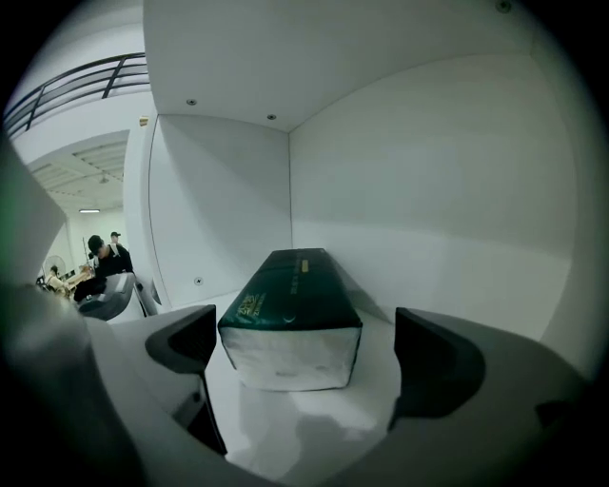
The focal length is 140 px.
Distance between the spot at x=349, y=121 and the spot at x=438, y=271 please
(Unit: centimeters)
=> 19.5 cm
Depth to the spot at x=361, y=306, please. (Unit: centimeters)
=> 18.8 cm
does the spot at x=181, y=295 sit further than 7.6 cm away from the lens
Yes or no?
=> yes
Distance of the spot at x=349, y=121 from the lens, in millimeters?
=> 144 mm
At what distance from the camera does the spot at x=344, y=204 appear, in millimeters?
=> 179 mm
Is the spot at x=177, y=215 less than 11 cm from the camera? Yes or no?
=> no
